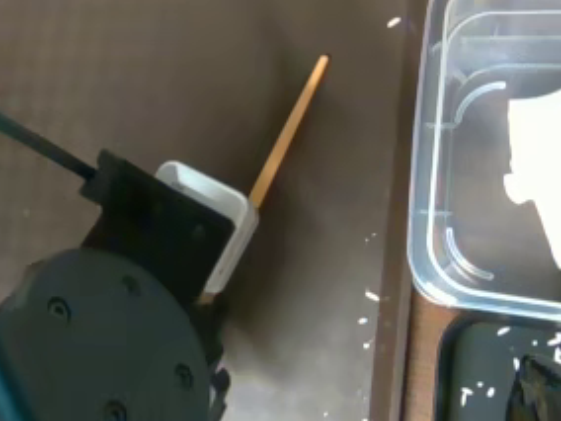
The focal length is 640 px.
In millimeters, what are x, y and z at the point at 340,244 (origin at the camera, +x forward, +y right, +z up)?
(351, 30, -17)

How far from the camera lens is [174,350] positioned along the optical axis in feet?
0.568

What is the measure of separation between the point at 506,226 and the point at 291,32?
0.507 ft

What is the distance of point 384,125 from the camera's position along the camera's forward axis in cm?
35.4

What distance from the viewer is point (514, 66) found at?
340mm

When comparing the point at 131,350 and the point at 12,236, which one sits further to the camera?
the point at 12,236

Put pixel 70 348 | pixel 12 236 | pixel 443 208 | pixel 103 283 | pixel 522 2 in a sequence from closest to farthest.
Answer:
pixel 70 348, pixel 103 283, pixel 522 2, pixel 443 208, pixel 12 236

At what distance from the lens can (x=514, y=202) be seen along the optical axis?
335 mm

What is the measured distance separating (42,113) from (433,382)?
0.275 m

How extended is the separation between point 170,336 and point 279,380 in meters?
0.184

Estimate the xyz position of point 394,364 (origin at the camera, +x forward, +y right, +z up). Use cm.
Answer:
(33.9, 5.5, -7.7)

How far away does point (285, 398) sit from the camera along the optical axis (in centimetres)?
34.6

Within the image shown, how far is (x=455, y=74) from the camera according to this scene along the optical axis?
0.341 meters

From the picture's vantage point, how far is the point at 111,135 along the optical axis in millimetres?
382

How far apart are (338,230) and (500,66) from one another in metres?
0.117

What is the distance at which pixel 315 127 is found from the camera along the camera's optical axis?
1.182 ft

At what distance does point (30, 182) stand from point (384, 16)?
23.4 cm

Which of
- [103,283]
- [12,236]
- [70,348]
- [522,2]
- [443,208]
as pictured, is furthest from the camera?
[12,236]

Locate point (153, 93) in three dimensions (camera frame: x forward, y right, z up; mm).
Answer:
(380, -78, 71)

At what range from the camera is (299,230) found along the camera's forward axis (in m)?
0.356

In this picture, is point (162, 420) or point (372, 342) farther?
point (372, 342)

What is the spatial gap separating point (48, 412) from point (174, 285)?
4.19 inches

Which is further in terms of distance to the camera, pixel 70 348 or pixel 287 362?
pixel 287 362
